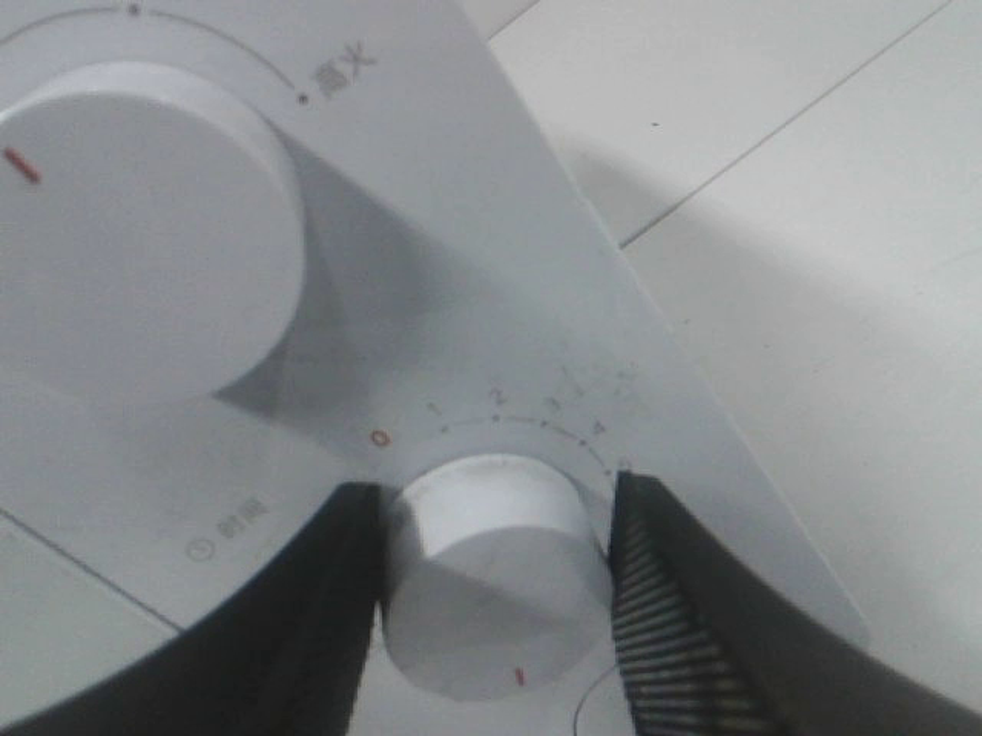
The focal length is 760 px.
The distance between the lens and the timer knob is 4 inches.
